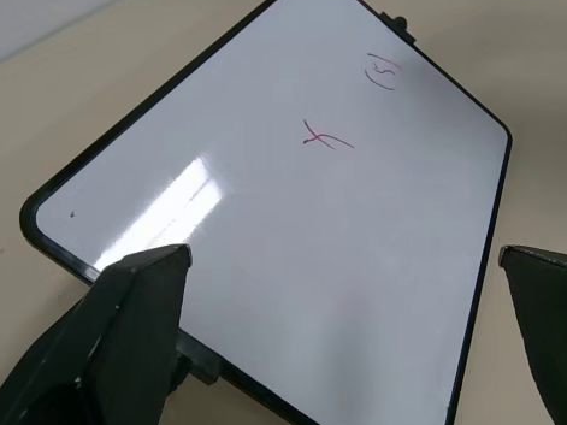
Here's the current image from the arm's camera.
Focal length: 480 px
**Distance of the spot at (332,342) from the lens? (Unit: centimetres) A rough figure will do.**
That's 22 centimetres.

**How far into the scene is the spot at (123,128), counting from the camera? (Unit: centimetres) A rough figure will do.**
It's 21 centimetres away.

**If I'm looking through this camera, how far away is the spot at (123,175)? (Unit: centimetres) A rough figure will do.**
That's 21 centimetres.

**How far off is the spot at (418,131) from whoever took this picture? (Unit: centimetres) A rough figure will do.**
The camera is 33 centimetres from the spot at (418,131).

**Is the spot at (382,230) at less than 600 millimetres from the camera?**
yes

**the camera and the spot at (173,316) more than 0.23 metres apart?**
no

